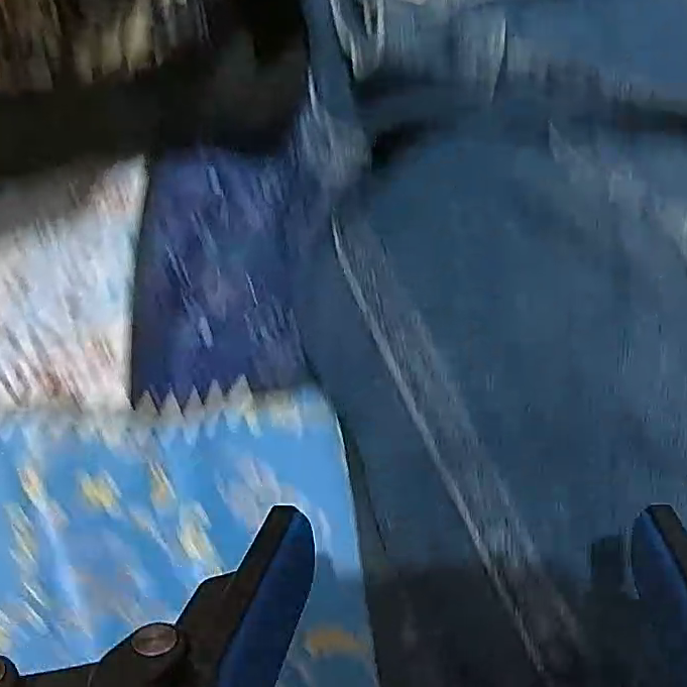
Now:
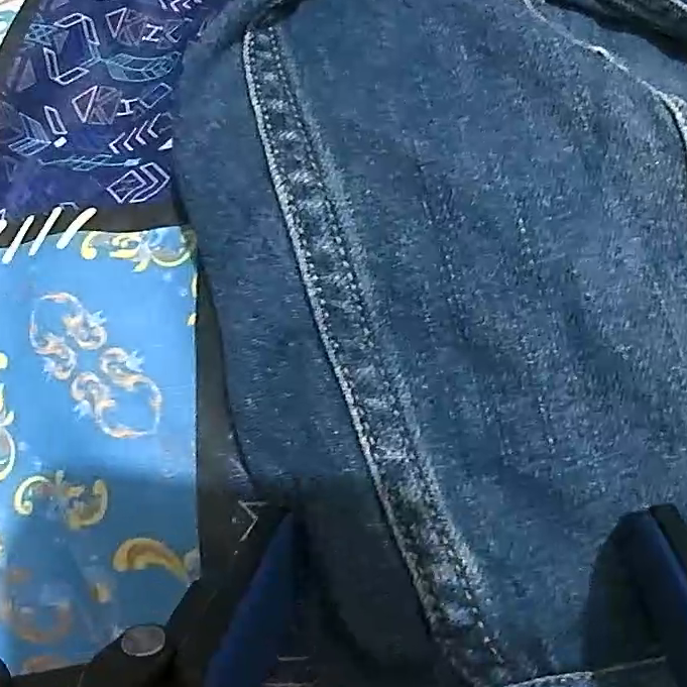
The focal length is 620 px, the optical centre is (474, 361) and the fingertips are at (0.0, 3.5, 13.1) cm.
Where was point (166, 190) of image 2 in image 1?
[302, 358]
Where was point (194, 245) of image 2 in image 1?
[331, 401]
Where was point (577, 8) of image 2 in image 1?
[600, 121]
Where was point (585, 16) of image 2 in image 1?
[608, 128]
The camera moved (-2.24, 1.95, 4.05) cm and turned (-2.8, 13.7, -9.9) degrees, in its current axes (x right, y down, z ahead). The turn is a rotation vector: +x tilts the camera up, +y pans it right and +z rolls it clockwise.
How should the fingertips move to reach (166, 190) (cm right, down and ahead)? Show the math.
Same point in image 1: (302, 358)
Lens distortion: too large to triangulate
Estimated depth ≈ 14.0 cm
Right of the camera ≈ -7.9 cm
Down from the camera ≈ -4.4 cm
Offset = (right, down, depth) - fingertips = (-7.9, -4.4, 14.0) - (0.0, 3.5, 13.1) = (-7.9, -7.9, 0.9) cm
Between the fingers? no
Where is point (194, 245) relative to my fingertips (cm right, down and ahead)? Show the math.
Same point in image 1: (331, 401)
Lens distortion: too large to triangulate
Estimated depth ≈ 13.8 cm
Right of the camera ≈ -6.8 cm
Down from the camera ≈ -2.8 cm
Offset = (right, down, depth) - fingertips = (-6.8, -2.8, 13.8) - (0.0, 3.5, 13.1) = (-6.8, -6.3, 0.7) cm
Between the fingers? no
